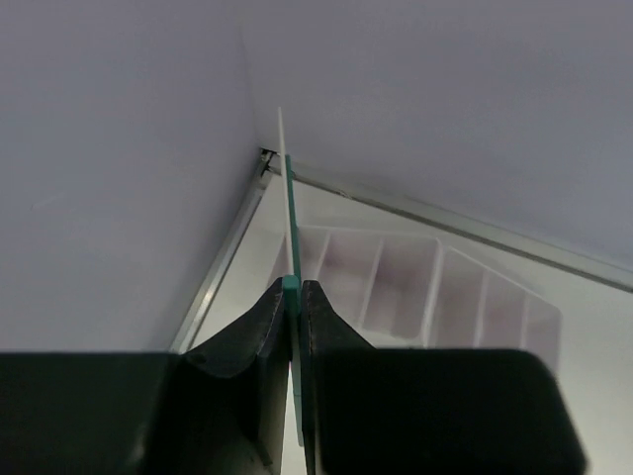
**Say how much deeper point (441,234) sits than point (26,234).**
0.272 m.

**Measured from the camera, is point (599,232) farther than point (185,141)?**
Yep.

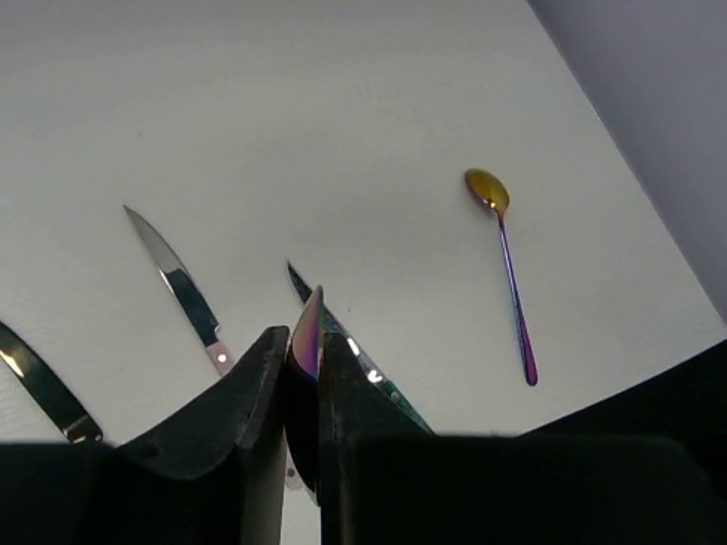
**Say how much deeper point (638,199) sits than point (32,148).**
0.241 m.

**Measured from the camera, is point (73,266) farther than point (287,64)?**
Nope.

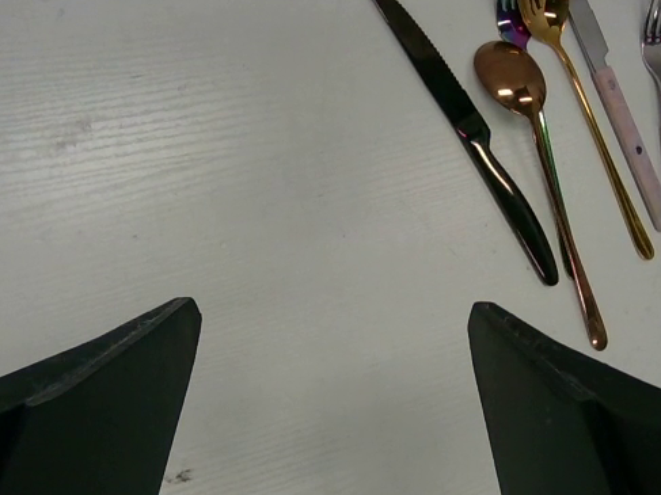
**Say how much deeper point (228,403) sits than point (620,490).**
0.223 m.

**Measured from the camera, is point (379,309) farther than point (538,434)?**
Yep.

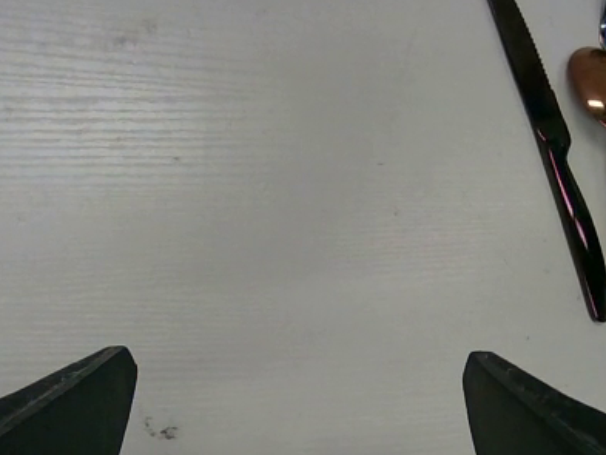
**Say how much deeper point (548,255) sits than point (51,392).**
0.220 m.

